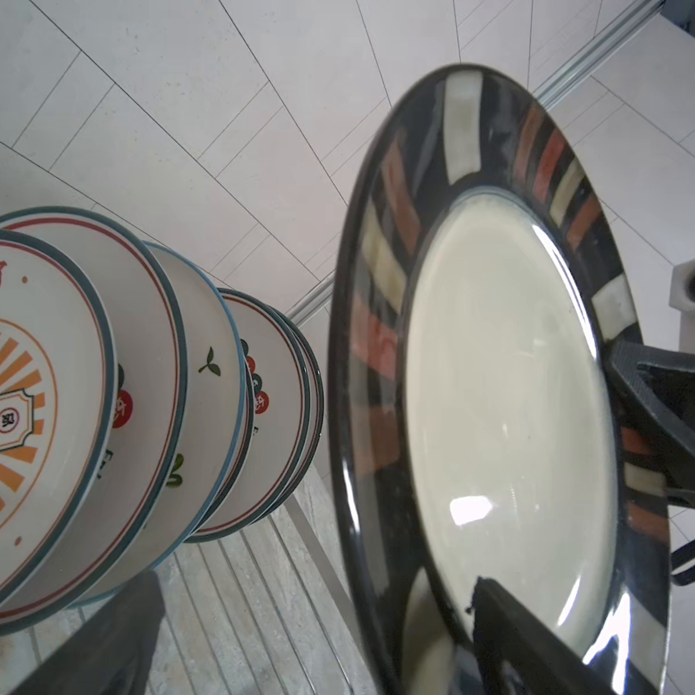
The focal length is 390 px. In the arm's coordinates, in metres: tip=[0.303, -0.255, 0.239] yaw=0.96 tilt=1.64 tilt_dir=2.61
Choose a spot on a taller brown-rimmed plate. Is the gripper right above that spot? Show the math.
Taller brown-rimmed plate: pixel (471, 143)
Going straight down, the gripper lands at: (311, 595)
Gap right in the image ≈ -0.040 m (measured in the arm's xy plane; from this camera angle, the point appears right of the landing spot)
Gap up in the image ≈ 0.073 m
Image right, in the arm's axes = (cos(yaw), sin(yaw)) = (cos(0.96), sin(0.96)) = (0.574, 0.819)
Image up, in the arm's axes = (-sin(yaw), cos(yaw)) = (-0.819, 0.574)
Move = gap right · image right + gap up · image up = -0.040 · (0.574, 0.819) + 0.073 · (-0.819, 0.574) = (-0.083, 0.009) m
Target = tip + move = (0.303, -0.255) + (-0.083, 0.009) = (0.220, -0.246) m
Length of the move = √((-0.083)² + 0.009²) = 0.083 m
Lined up (within 0.02 m)? 0.083 ≥ 0.02, so no
